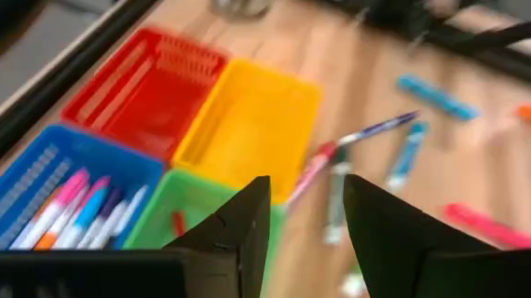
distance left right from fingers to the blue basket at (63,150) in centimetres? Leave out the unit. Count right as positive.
-22.0
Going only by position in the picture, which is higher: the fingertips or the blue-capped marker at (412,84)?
the blue-capped marker at (412,84)
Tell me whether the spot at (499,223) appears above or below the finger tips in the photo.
below
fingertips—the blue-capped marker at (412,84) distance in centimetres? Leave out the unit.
41.0
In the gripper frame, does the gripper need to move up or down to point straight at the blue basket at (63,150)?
down
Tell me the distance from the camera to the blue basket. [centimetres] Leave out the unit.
28.6
